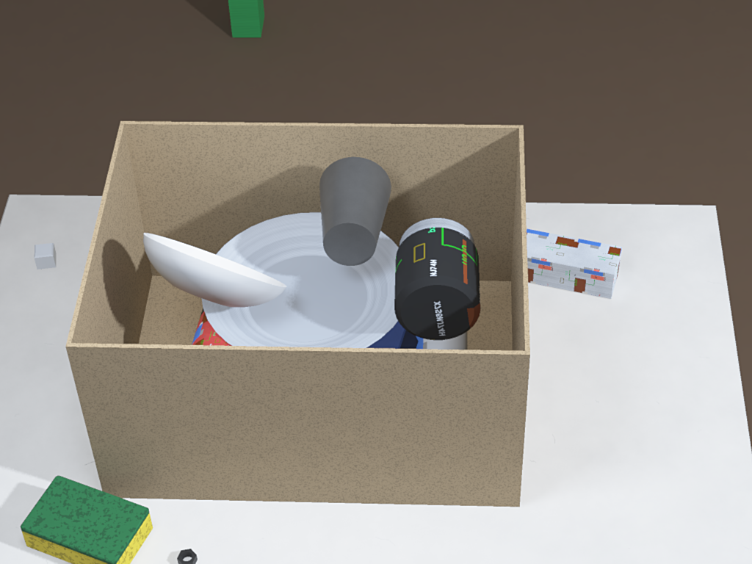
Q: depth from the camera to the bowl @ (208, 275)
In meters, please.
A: 1.40
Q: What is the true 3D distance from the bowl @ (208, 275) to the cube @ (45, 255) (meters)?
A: 0.37
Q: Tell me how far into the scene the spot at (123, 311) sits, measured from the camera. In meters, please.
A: 1.56
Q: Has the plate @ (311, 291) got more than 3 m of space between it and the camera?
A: nope
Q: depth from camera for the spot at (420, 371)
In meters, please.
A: 1.35
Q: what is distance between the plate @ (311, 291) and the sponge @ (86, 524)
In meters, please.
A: 0.31
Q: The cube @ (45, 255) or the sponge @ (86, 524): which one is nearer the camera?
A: sponge
